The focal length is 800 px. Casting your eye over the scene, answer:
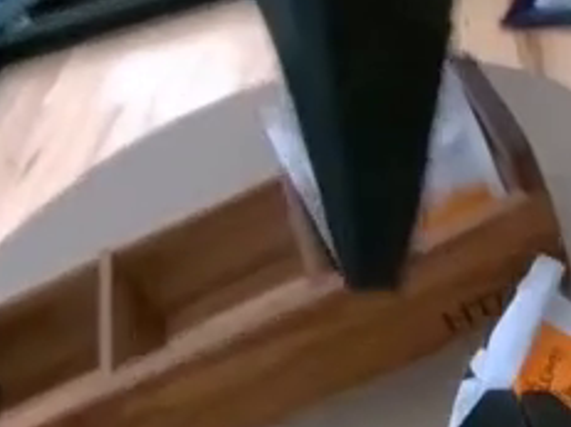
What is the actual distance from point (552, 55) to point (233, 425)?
23.3 cm

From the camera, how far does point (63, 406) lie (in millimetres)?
277

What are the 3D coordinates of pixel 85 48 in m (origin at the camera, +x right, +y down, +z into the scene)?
(-0.135, -0.114, 0.614)

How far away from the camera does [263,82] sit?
47.7 cm

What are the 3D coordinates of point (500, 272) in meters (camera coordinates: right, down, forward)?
(0.074, 0.020, 0.267)

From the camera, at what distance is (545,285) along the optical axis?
0.113 metres

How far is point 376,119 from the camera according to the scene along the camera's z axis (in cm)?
13.1

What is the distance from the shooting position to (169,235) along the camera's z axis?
0.328 metres

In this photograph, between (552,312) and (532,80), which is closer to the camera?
(552,312)

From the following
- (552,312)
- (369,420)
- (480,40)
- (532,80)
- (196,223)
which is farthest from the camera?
(480,40)

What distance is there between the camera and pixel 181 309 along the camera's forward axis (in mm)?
347

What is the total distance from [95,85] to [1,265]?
0.522 feet

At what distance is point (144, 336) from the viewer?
0.320 meters

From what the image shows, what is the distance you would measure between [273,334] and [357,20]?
0.508 ft

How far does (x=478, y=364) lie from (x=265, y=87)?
0.376 metres

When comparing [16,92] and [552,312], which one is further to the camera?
[16,92]

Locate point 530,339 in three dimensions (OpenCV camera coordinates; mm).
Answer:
(35, 18, 109)

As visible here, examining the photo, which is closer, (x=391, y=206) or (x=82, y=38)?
(x=391, y=206)

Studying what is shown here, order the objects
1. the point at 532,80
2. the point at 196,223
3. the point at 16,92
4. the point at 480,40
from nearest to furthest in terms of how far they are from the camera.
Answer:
the point at 196,223
the point at 532,80
the point at 480,40
the point at 16,92

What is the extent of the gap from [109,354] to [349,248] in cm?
17.8

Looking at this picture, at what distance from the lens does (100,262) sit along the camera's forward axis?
0.326 m

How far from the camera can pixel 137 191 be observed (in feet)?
1.471

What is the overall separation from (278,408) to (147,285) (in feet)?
0.272
